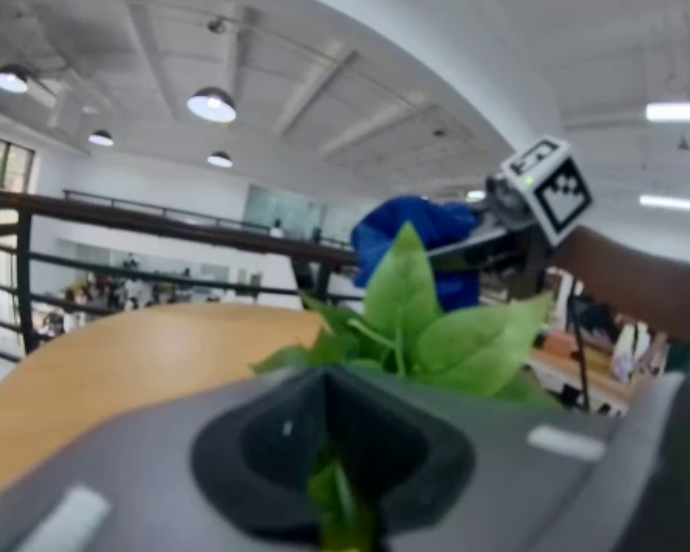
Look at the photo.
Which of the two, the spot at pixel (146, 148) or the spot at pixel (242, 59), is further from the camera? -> The spot at pixel (146, 148)
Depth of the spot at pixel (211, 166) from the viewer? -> 16.5 feet
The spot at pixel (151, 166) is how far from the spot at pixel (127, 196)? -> 3.1 feet
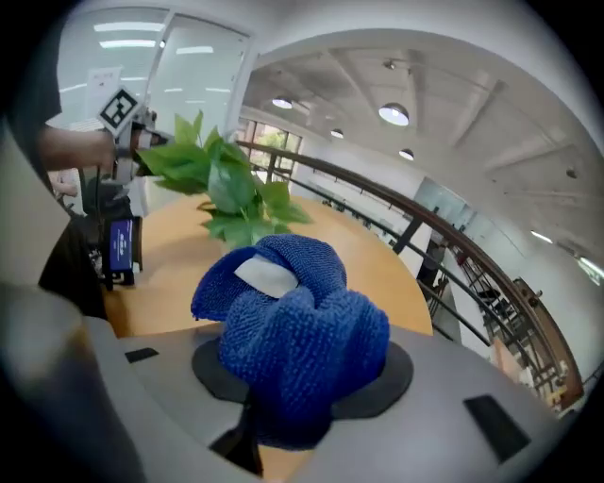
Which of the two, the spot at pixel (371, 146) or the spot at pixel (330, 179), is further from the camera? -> The spot at pixel (330, 179)
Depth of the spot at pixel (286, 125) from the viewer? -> 14.5 feet
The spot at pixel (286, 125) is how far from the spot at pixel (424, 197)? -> 19.4 feet
